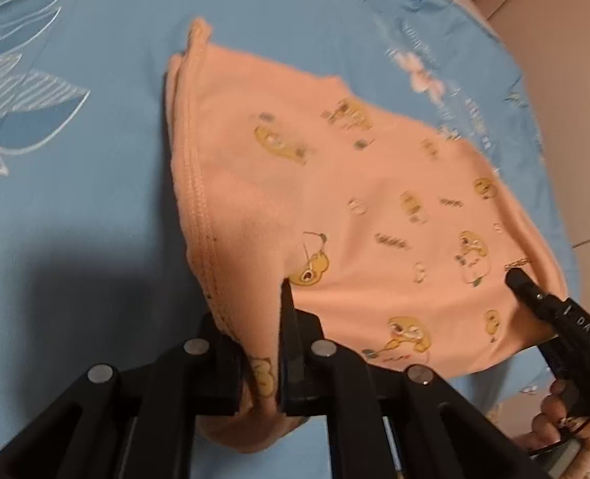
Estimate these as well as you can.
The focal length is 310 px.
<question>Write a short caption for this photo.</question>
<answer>Two grippers holding a peach printed cloth</answer>
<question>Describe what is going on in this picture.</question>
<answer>A peach-colored piece of fabric printed with small yellow cartoon figures is held above a blue sheet with white leaf and flower designs. A black gripper in the foreground pinches one end of it, while a second black gripper on the right holds the other side. Part of a person's hand is visible at the lower right, and a tiled surface shows at the upper right.</answer>
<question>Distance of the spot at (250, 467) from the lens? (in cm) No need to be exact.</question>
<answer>13 cm.</answer>
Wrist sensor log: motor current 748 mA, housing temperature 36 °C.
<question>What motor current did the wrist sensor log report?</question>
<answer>748 mA</answer>
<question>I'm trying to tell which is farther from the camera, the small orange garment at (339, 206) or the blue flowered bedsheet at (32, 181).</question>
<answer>The small orange garment.</answer>
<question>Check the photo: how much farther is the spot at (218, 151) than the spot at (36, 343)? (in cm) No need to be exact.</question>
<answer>5 cm.</answer>
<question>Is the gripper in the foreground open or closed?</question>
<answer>Closed on the fabric</answer>
